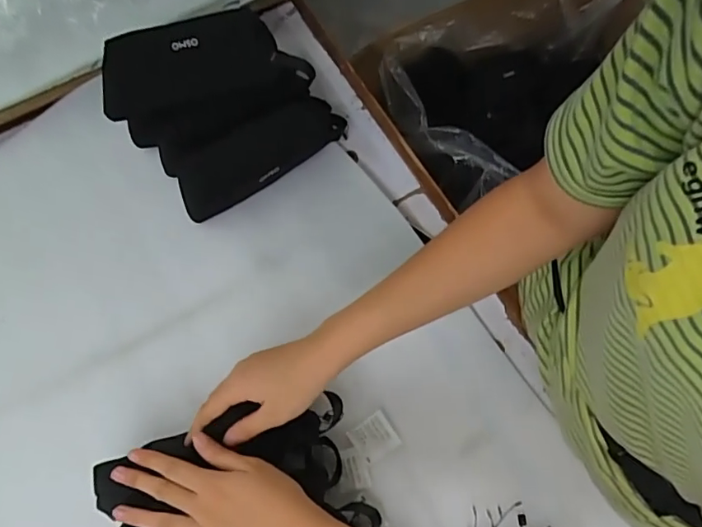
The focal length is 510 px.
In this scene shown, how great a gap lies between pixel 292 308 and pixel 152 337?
162 mm

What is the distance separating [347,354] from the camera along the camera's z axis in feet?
1.415

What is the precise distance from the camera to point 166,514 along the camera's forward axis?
0.398 meters

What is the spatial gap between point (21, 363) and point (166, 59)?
365 mm

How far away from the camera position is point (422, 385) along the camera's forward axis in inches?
21.41

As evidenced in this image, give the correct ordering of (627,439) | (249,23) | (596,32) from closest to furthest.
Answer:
(627,439), (249,23), (596,32)

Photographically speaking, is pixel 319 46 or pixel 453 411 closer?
pixel 453 411

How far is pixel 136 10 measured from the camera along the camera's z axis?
571mm

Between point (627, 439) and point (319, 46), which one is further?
point (319, 46)

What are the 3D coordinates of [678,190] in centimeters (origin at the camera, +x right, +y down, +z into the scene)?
(14.9, -3.3, 24.5)

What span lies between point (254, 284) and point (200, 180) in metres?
0.130

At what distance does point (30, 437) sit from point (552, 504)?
55.0 centimetres

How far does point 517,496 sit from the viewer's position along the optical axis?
52.5 centimetres

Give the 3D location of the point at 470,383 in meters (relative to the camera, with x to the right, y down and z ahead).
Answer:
(0.127, 0.127, 0.555)

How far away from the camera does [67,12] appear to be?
1.854ft

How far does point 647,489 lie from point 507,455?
0.492 ft

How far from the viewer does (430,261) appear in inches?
16.58

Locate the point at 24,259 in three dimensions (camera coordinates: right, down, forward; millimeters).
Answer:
(-372, -5, 558)

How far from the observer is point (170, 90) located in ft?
1.707

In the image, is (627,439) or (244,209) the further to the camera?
(244,209)

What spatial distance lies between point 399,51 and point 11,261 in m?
0.669

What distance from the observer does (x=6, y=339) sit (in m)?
0.543

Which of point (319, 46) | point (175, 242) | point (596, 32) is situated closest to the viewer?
point (175, 242)
